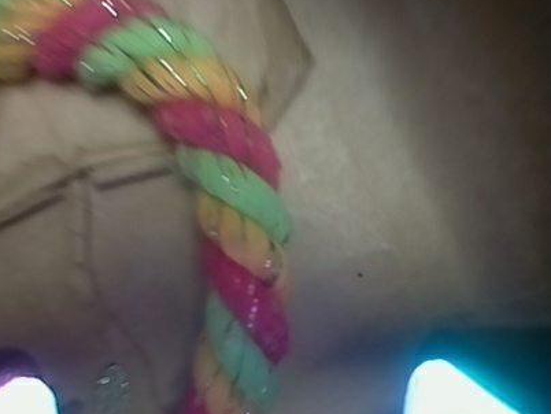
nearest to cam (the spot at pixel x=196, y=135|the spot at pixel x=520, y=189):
the spot at pixel x=196, y=135
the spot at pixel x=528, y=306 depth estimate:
10.1 cm
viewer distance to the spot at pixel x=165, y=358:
9.2 cm
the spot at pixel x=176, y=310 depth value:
9.2 cm
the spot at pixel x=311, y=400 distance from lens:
9.5 cm
